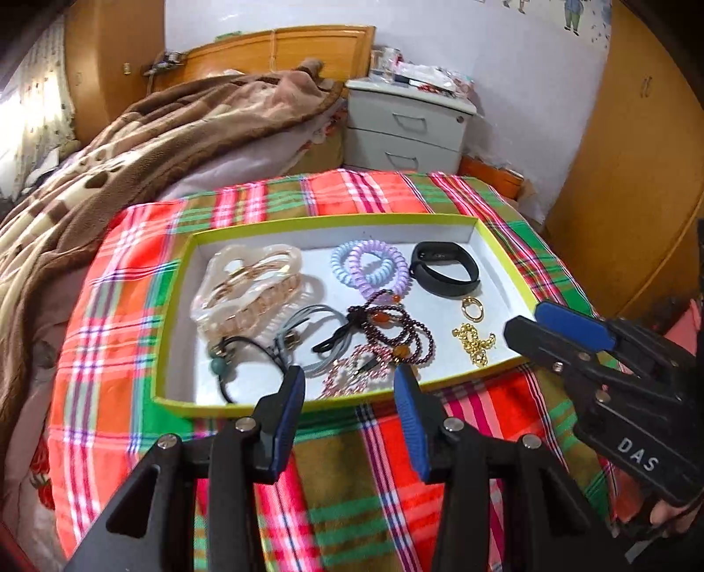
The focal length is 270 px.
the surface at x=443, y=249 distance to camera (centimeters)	23.3
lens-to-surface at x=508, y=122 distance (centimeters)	86.3
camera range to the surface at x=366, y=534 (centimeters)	11.2
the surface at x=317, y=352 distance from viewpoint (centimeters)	17.7
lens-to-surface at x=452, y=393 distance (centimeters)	16.9
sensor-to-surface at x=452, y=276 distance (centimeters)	23.4
